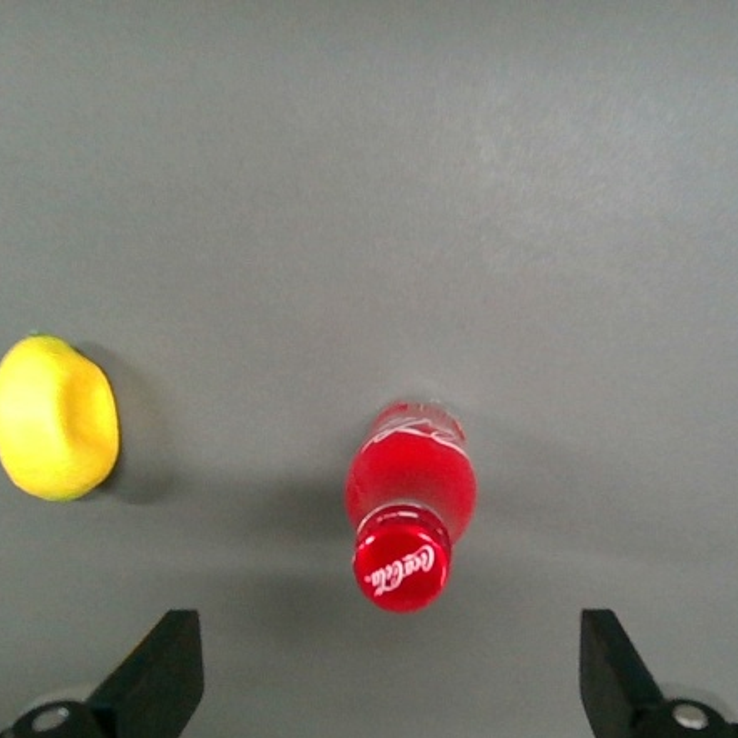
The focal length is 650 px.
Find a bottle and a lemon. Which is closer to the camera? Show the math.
Bottle: pixel (403, 541), depth ≈ 17.2 cm
Lemon: pixel (54, 416), depth ≈ 30.7 cm
Depths: 17.2 < 30.7
Closer: bottle
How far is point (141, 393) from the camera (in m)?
0.352
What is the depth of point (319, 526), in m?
0.363
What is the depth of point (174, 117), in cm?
33.4
